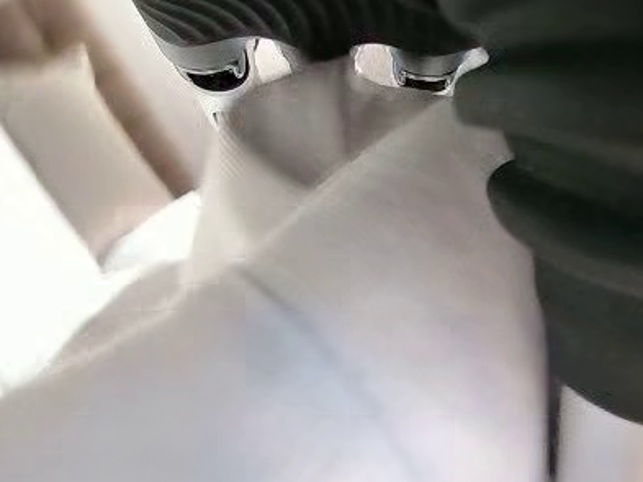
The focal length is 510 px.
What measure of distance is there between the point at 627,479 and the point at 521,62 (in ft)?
0.19

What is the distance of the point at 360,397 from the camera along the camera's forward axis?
7.5 cm

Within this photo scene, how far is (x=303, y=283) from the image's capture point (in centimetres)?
8.3

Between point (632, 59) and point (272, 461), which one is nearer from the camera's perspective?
point (632, 59)

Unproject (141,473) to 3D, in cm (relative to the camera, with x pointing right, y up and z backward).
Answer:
(-2.7, -3.5, -7.5)

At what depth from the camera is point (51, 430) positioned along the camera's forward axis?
78 millimetres

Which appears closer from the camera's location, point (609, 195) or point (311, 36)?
point (609, 195)

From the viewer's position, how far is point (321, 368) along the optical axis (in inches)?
3.07

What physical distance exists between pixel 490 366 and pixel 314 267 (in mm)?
33

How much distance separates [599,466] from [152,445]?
0.221 ft

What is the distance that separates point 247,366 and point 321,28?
0.06m

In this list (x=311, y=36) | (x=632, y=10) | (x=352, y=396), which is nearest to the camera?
(x=632, y=10)

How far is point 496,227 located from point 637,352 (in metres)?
0.03

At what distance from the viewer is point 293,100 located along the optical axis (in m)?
0.12

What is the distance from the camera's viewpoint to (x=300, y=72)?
0.389ft

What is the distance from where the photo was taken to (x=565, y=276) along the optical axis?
0.06m

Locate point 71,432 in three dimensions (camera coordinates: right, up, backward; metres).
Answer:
(-0.038, -0.029, -0.077)

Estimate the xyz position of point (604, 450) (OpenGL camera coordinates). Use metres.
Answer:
(0.040, -0.030, -0.066)

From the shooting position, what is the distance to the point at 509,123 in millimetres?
60

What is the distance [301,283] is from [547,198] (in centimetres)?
3.9

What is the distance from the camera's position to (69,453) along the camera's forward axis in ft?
0.25

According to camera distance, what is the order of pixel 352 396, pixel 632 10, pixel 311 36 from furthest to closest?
pixel 311 36, pixel 352 396, pixel 632 10

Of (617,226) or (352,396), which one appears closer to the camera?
(617,226)
